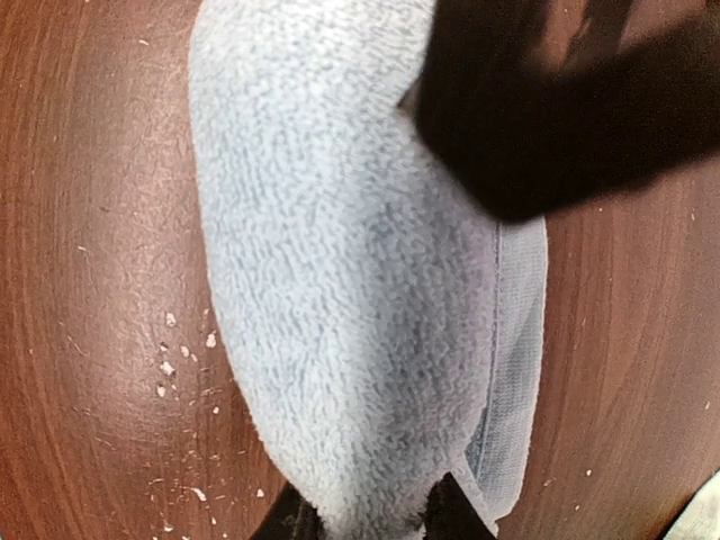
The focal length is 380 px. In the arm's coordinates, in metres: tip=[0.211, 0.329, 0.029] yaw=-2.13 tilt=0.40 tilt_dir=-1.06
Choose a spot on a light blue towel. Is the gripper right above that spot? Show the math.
Light blue towel: at (378, 308)
Going straight down, the gripper lands at: (358, 436)
Gap right in the picture ≈ -0.005 m, ignoring height (the point only appears right of the landing spot because of the viewpoint)
Gap up in the picture ≈ 0.051 m
Picture right, in the arm's axes = (cos(yaw), sin(yaw)) = (cos(-2.13), sin(-2.13)) = (-0.531, -0.848)
Picture up, in the arm's axes = (-sin(yaw), cos(yaw)) = (0.848, -0.531)
Move = gap right × picture right + gap up × picture up = -0.005 × (-0.531, -0.848) + 0.051 × (0.848, -0.531) = (0.046, -0.023) m
Goal = tip + move = (0.211, 0.329) + (0.046, -0.023) = (0.257, 0.306) m
Length of the move = √(0.046² + (-0.023)²) = 0.051 m
Lined up (within 0.02 m)? 0.051 ≥ 0.02, so no
